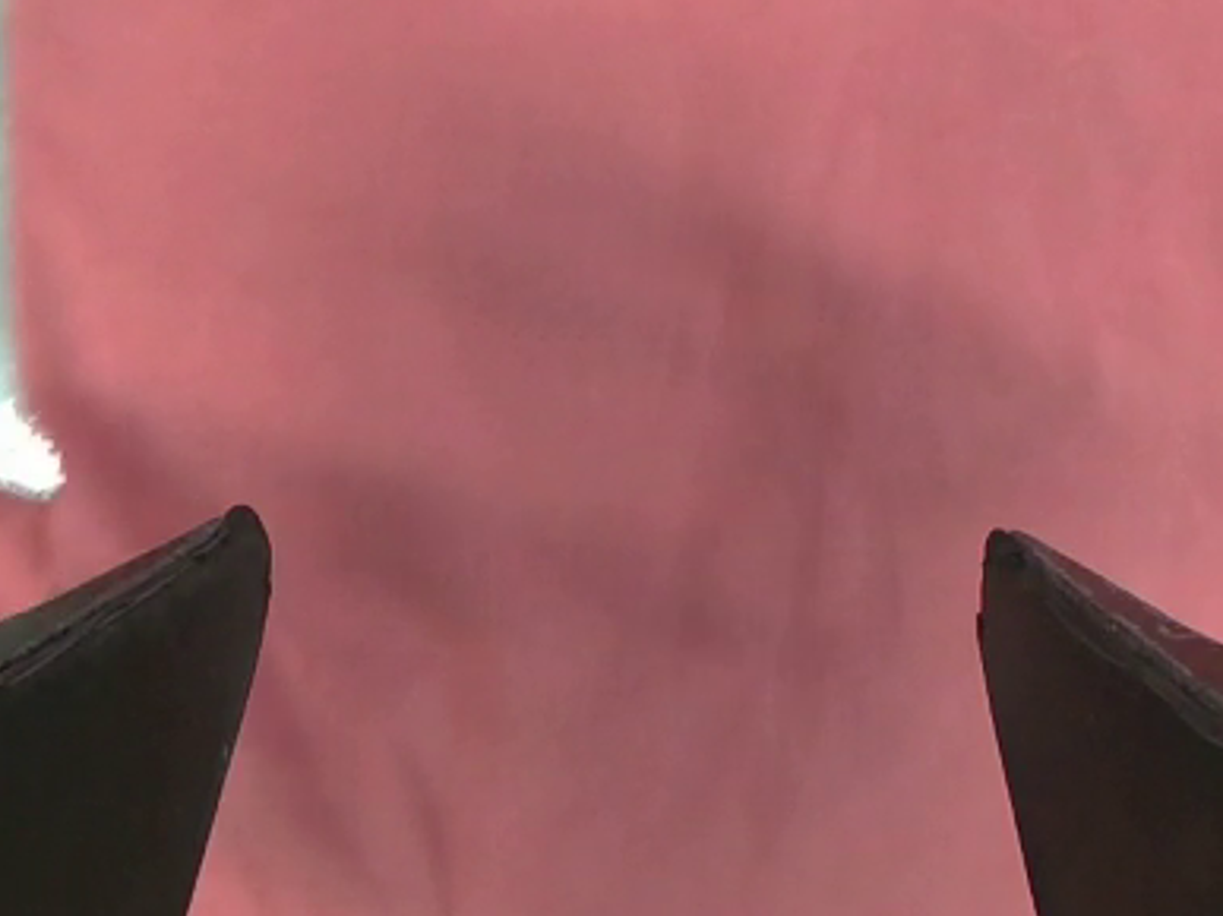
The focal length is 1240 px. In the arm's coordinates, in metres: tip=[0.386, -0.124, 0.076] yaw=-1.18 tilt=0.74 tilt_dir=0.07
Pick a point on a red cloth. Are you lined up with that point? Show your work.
Red cloth: at (677, 131)
Going straight down, the gripper lands at: (531, 442)
Gap right in the image: about 0.024 m
Gap up in the image: about 0.052 m
Image right, in the arm's axes = (cos(yaw), sin(yaw)) = (cos(-1.18), sin(-1.18)) = (0.381, -0.925)
Image up, in the arm's axes = (-sin(yaw), cos(yaw)) = (0.925, 0.381)
Move = gap right * image right + gap up * image up = 0.024 * (0.381, -0.925) + 0.052 * (0.925, 0.381) = (0.057, -0.002) m
Goal = tip + move = (0.386, -0.124) + (0.057, -0.002) = (0.443, -0.126) m
Length of the move = sqrt(0.057^2 + (-0.002)^2) = 0.057 m
Lined up (within 0.02 m)? 0.057 >= 0.02, so no
